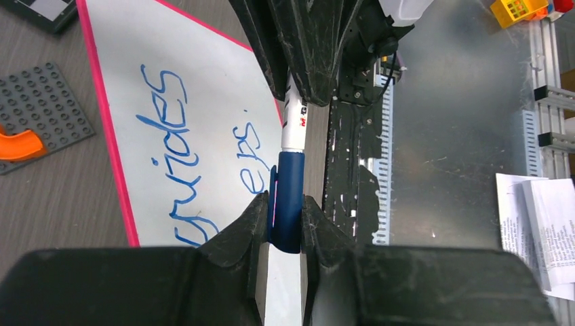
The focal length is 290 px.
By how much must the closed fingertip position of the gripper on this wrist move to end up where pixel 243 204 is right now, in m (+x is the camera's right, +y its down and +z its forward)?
(-0.048, 0.027, 0.189)

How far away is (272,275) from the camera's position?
34.7 cm

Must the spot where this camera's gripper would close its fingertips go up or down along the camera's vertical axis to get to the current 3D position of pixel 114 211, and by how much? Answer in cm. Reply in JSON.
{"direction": "down", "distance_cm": 5.1}

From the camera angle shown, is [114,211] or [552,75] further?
[552,75]

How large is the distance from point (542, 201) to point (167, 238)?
747 mm

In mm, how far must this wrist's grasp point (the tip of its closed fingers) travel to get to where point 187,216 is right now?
146

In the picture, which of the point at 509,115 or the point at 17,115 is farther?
the point at 509,115

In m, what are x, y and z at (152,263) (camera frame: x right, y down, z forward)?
(-0.015, 0.011, 0.033)

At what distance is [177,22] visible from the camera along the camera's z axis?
13.07 inches

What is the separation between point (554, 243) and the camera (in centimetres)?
60.6

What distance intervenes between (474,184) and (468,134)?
106 millimetres

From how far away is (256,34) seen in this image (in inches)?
4.36

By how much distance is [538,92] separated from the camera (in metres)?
0.684

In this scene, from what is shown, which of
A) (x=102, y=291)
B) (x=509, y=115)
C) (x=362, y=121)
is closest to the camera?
(x=102, y=291)

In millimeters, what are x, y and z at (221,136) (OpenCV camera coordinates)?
(-76, -33, 340)

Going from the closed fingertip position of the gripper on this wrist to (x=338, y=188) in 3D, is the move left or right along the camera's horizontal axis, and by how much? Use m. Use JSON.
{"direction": "right", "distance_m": 0.093}

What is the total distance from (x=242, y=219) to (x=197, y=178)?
195mm

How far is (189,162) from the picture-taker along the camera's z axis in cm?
28.5

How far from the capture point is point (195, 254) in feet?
0.135

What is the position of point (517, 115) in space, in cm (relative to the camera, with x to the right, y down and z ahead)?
(53.0, -11.3, 66.6)

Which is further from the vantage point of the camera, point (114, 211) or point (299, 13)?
point (114, 211)

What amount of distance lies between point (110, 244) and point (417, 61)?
0.660 meters

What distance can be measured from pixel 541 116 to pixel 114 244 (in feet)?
3.011

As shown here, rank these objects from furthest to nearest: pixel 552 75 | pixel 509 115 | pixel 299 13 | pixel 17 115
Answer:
pixel 552 75 → pixel 509 115 → pixel 17 115 → pixel 299 13

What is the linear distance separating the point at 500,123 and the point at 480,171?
0.441 ft

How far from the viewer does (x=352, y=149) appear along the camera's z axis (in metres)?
0.544

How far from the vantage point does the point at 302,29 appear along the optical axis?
102mm
